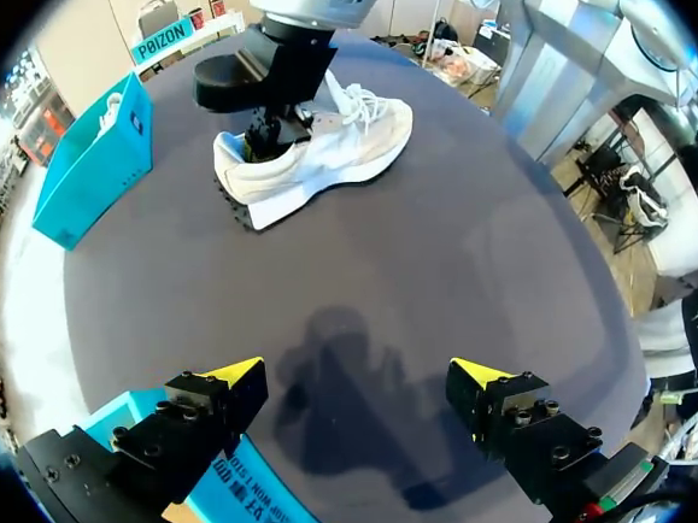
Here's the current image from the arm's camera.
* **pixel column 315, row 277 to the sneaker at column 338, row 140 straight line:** 16 centimeters
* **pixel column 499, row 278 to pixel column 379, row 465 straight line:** 28 centimeters
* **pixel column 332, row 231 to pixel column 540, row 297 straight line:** 31 centimeters
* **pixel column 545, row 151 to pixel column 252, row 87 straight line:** 87 centimeters
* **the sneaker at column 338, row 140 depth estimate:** 27 centimeters
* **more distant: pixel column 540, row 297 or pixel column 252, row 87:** pixel column 540, row 297
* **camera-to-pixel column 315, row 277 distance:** 29 centimeters
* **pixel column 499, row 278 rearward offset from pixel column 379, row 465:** 8 centimeters
